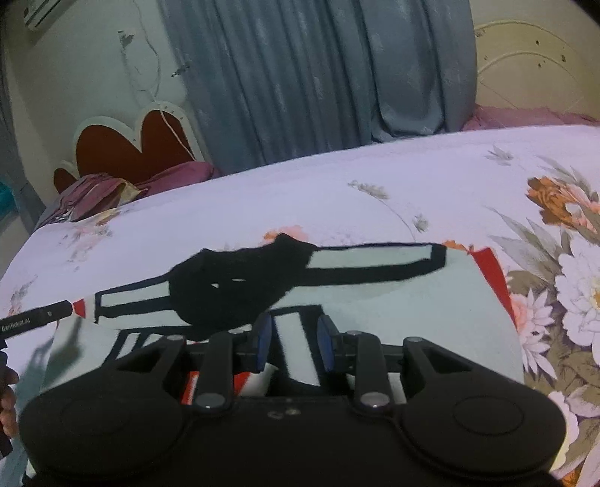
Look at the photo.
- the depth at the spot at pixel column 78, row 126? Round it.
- 134cm.
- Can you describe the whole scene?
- This is a bedroom with a flower-patterned sheet filling much of the view and a pale, black-trimmed garment lying on it. Behind it are grey-blue curtains, a red and cream headboard on the left and a cream one on the right. A black gripper is in the foreground, and part of a hand and another black device show at the left edge.
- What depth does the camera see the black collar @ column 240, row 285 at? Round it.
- 26cm.
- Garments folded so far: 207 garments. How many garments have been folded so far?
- So far, 207 garments have been folded.
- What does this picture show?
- A pale garment with black trim and touches of red lies on a floral bedspread, with a black gripper in front of it.
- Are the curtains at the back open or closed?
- Drawn closed.
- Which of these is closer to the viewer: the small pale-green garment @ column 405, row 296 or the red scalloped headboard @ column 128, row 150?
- The small pale-green garment.
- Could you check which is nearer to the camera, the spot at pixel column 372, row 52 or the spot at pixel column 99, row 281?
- The spot at pixel column 99, row 281.
